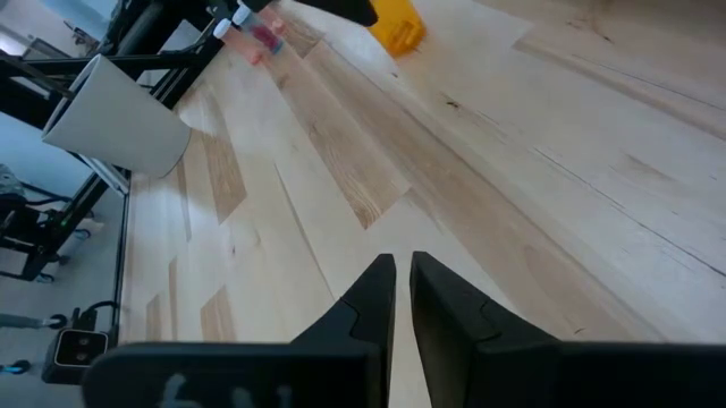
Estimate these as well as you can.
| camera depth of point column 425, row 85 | 27.5 cm |
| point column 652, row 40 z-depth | 18.5 cm |
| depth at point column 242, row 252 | 33.1 cm |
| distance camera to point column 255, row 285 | 29.8 cm |
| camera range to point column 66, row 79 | 54.4 cm |
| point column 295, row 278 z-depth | 27.4 cm |
